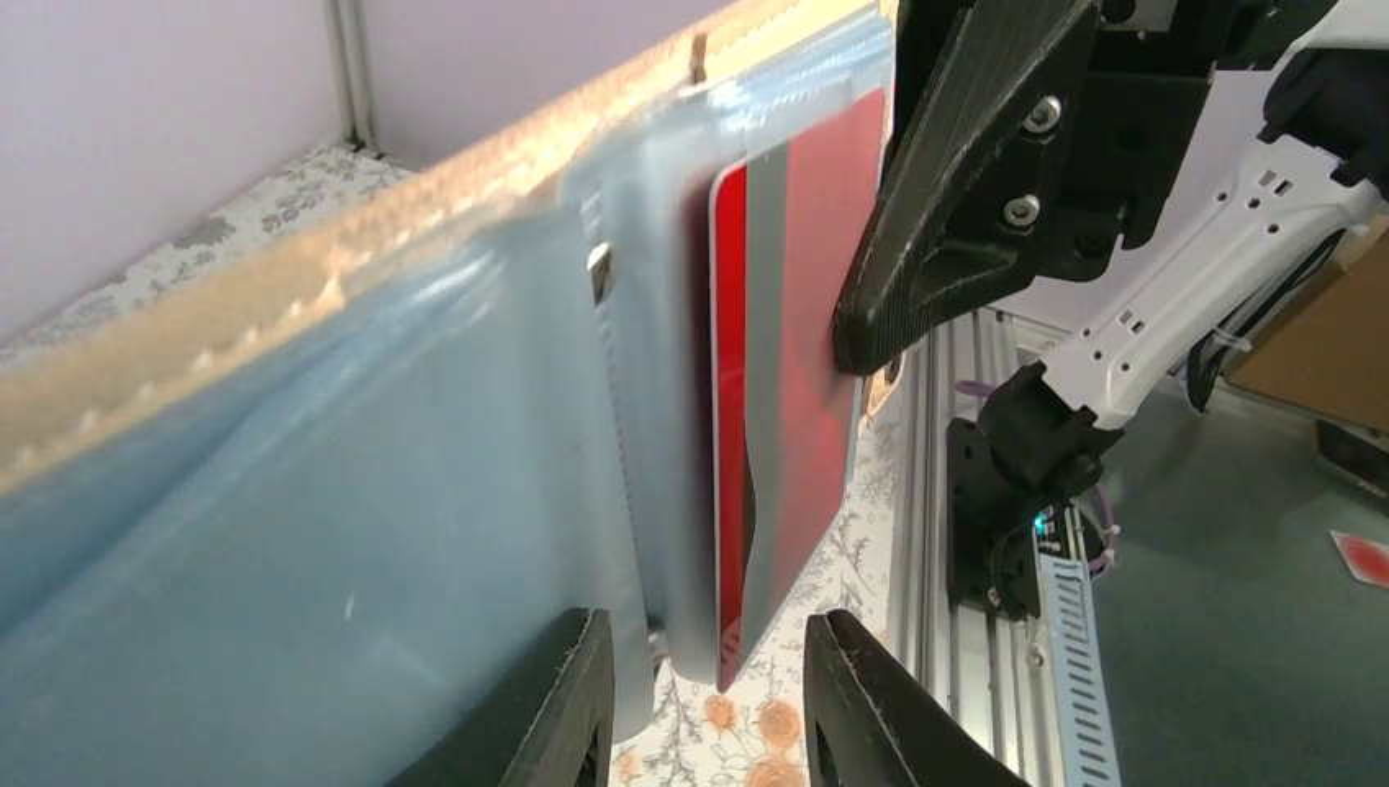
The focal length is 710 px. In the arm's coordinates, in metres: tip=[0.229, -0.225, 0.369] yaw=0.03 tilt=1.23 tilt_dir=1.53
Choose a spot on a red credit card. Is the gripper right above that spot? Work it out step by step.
Red credit card: pixel (793, 197)
Spot straight below the gripper: below the image
Offset right in the image ≈ 0.003 m
Offset up in the image ≈ 0.038 m
Image right, in the arm's axes = (cos(yaw), sin(yaw)) = (cos(0.03), sin(0.03)) = (1.000, 0.030)
Image up, in the arm's axes = (-sin(yaw), cos(yaw)) = (-0.030, 1.000)
Move = offset right × image right + offset up × image up = 0.003 × (1.000, 0.030) + 0.038 × (-0.030, 1.000) = (0.002, 0.038) m
New position = tip + move = (0.229, -0.225) + (0.002, 0.038) = (0.231, -0.187) m
Length of the move = √(0.002² + 0.038²) = 0.038 m
Lined up (within 0.02 m)? 0.038 ≥ 0.02, so no
